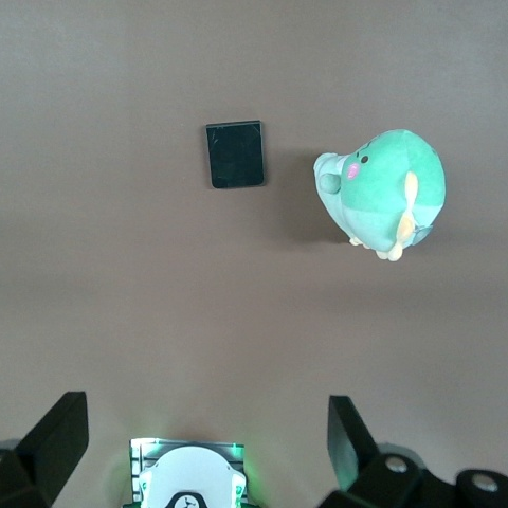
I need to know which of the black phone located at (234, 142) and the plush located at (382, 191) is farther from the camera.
The black phone, by depth.
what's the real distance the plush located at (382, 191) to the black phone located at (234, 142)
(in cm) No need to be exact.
23 cm or so.
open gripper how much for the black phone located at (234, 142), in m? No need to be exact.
Just about 0.07 m.
